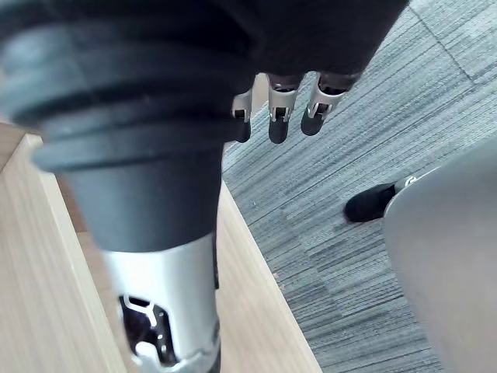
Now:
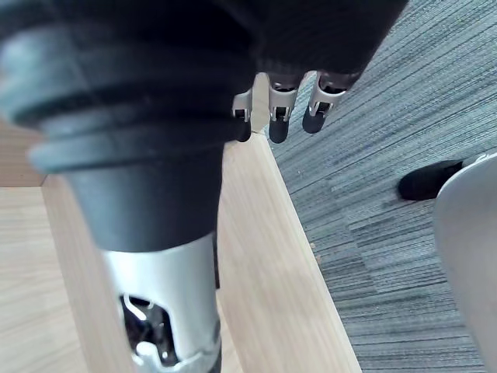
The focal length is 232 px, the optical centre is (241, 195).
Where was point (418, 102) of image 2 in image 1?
[350, 135]
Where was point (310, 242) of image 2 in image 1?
[272, 272]
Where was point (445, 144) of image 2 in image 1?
[378, 170]
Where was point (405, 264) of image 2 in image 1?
[363, 284]
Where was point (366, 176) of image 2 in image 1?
[316, 202]
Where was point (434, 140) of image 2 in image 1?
[368, 167]
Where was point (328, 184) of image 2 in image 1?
[282, 213]
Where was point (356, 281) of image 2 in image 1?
[321, 307]
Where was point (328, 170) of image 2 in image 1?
[281, 200]
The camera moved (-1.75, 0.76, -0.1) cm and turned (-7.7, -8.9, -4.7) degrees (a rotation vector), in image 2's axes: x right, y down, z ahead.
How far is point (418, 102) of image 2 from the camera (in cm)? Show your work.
Same point in image 1: (350, 135)
Lens distortion: small
Without the rotation = (350, 135) rotated by (7.7, 8.9, 4.7) degrees = (411, 105)
Disparity in x = 411 − 418 = -7 px, too small to triangulate
Estimated depth ≈ 46.9 cm
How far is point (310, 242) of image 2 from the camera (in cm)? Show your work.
Same point in image 1: (272, 272)
Lens distortion: small
Without the rotation = (272, 272) rotated by (7.7, 8.9, 4.7) degrees = (303, 244)
Disparity in x = 303 − 310 = -7 px, too small to triangulate
Estimated depth ≈ 62.7 cm
